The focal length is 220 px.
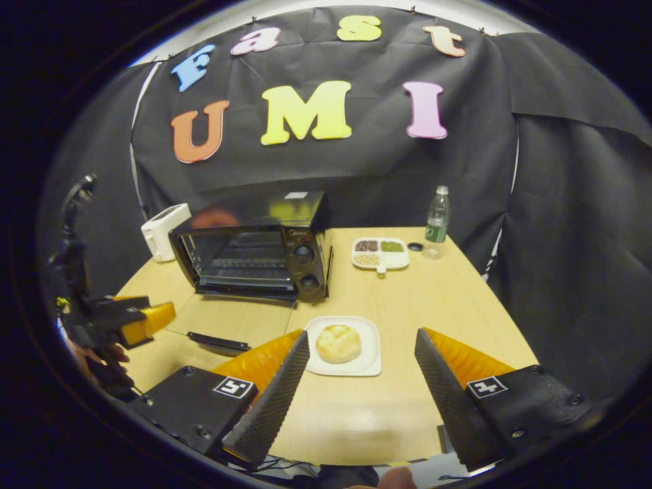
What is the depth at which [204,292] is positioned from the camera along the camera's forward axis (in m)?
0.461

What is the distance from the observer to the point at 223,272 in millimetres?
492

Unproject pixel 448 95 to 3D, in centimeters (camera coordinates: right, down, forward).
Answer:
(45.4, -70.1, 57.0)

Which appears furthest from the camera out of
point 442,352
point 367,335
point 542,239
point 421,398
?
point 542,239

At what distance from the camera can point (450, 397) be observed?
0.200 ft

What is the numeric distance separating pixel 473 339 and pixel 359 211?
2.193 feet

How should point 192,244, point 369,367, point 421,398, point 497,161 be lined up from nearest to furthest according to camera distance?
point 421,398
point 369,367
point 192,244
point 497,161

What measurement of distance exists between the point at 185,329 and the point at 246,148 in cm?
75.4

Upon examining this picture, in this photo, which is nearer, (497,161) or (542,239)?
(542,239)

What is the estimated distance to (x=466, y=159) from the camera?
691 mm

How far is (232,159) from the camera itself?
0.786 meters

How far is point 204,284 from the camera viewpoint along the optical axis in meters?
0.473

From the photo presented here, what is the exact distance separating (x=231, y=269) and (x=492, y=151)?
1076 mm

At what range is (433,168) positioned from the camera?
73.4 cm

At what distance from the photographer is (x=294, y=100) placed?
26.67 inches

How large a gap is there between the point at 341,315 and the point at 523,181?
0.949 m

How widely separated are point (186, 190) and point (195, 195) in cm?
5.9

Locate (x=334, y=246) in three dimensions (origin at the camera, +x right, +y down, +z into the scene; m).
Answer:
(0.025, 0.008, 0.649)

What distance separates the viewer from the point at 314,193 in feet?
1.752

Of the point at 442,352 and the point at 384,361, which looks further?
the point at 384,361

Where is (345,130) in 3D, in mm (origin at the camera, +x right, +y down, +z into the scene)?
(55, -493, 721)

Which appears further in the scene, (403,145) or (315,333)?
(403,145)

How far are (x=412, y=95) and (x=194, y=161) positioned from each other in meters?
0.942
